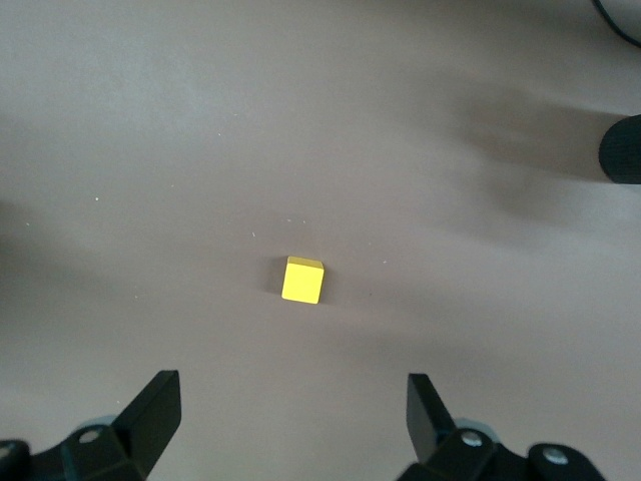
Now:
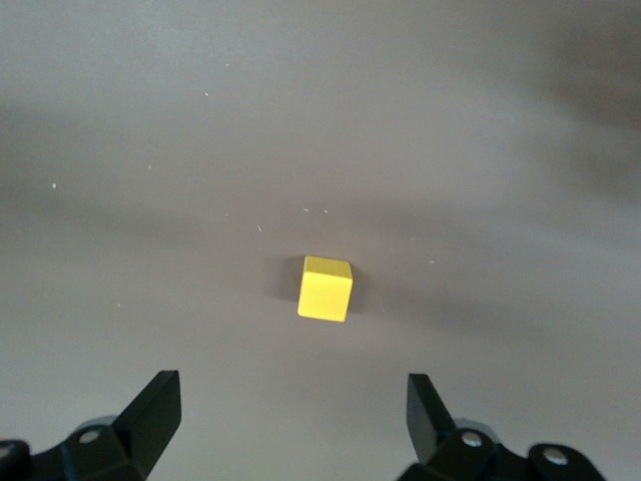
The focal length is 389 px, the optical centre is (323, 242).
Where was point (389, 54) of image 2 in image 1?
[350, 111]
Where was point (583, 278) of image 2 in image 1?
[500, 277]
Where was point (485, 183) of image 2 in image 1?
[421, 203]
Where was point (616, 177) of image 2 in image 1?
[515, 200]
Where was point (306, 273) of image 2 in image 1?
[289, 265]
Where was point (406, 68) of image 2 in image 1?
[362, 120]
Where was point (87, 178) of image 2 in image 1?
[124, 192]
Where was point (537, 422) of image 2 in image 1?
[477, 403]
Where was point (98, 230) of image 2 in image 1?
[127, 233]
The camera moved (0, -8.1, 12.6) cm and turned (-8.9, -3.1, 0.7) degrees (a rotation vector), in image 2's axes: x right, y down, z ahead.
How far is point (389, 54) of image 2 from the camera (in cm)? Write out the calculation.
In image 1: (350, 111)
Lens distortion: small
Corrected for the turn = (350, 111) rotated by (8.9, 3.1, -0.7) degrees = (372, 38)
Parallax in x = 372 - 389 = -17 px
Pixels from centre = 372 - 323 = 49 px
Depth = (focal length × move right - pixels from centre × move ahead) / parallax = (389 × 0 - 49 × 12.6) / (-17) = (0 - 617.4) / (-17) = -617.4 / (-17) = 36.3 cm
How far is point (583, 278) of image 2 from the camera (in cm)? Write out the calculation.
In image 1: (500, 277)
Lens distortion: small
Corrected for the turn = (500, 277) rotated by (8.9, 3.1, -0.7) degrees = (526, 214)
Parallax in y = 214 - 278 = -64 px
Pixels from centre = 214 - 242 = -28 px
Depth = (focal length × move down - pixels from centre × move ahead) / parallax = (389 × (-8.1) - (-28) × 12.6) / (-64) = (-3150.9 - (-352.8)) / (-64) = -2798.1 / (-64) = 43.7 cm
